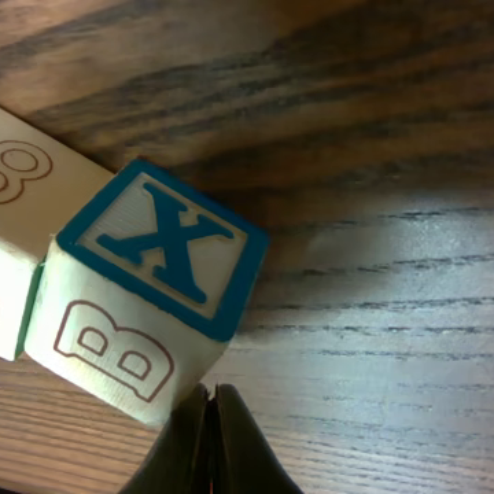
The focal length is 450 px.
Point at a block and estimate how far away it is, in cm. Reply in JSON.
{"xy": [153, 262], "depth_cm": 7.2}
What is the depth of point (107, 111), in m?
0.082
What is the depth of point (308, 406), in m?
0.112
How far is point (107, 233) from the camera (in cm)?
7.2
